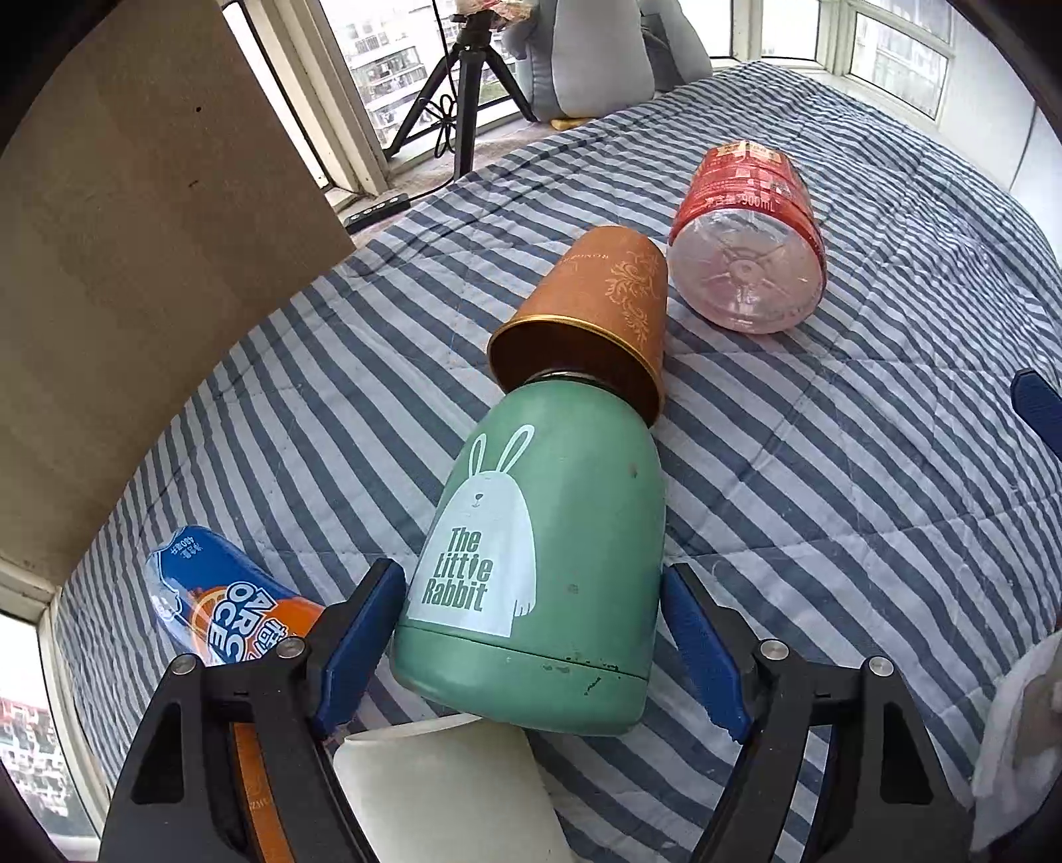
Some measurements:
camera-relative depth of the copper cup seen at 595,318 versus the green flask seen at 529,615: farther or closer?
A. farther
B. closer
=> A
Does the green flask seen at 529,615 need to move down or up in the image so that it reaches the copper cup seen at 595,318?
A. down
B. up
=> B
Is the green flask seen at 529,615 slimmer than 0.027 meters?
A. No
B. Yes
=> A
